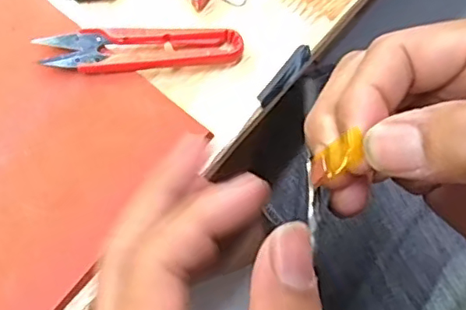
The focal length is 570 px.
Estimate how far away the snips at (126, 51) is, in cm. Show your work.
Edge pixels: (33, 44), (243, 44)
Actual size ≈ 10.7 cm
Size in pixels = 243 - 33 = 210 px
Depth = focal length × actual size / size in pixels = 570 × 10.7 / 210 = 29.0 cm
